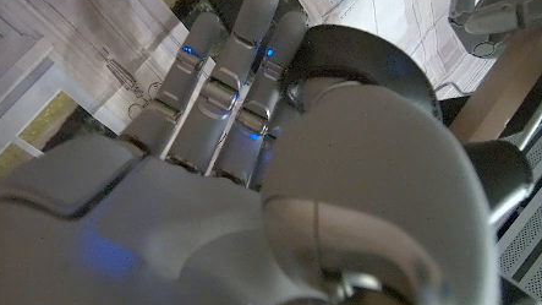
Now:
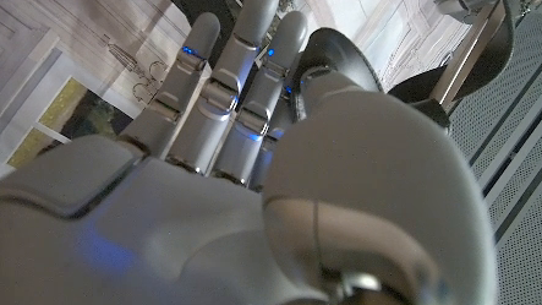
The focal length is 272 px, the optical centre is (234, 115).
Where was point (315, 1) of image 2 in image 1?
hidden
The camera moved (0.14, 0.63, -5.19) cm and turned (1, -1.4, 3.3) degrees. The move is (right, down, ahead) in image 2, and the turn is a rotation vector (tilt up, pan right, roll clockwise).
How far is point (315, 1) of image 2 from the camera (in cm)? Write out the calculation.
In image 1: hidden, so can't triangulate
Depth: about 48.5 cm
